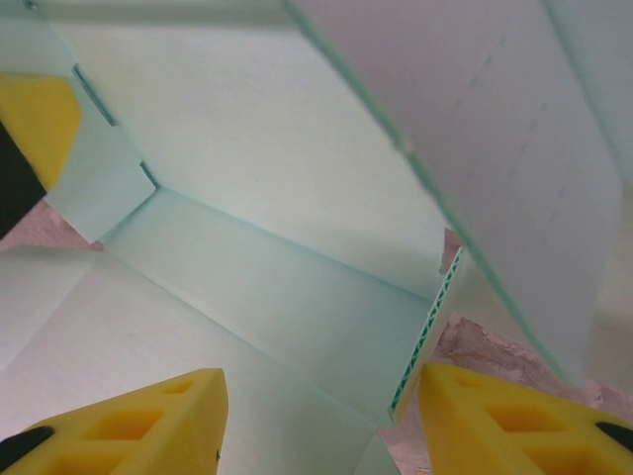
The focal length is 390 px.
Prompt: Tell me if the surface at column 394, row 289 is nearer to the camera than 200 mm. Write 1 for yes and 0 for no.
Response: 1

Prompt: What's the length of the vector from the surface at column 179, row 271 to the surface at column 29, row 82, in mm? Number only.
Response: 80

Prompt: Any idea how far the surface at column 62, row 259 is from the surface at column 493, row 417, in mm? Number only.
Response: 184

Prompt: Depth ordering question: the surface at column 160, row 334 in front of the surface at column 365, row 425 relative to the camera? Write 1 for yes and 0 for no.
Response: 0

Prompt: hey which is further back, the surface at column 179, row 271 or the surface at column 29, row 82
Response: surface at column 179, row 271

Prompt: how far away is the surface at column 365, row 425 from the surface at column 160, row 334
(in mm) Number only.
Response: 82

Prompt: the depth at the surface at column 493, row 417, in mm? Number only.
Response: 72

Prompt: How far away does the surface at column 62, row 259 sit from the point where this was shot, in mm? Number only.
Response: 176

